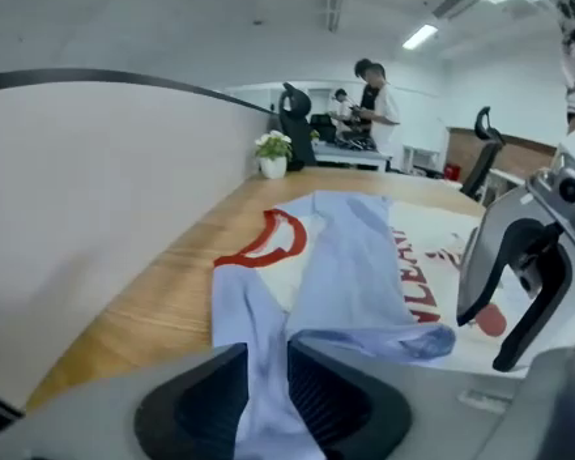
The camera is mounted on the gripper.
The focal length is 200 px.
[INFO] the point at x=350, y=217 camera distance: 36.7 cm
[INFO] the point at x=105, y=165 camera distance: 16.0 cm
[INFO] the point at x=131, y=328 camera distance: 14.4 cm
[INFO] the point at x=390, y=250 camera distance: 27.1 cm
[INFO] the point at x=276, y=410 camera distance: 9.6 cm
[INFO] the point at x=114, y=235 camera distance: 17.9 cm
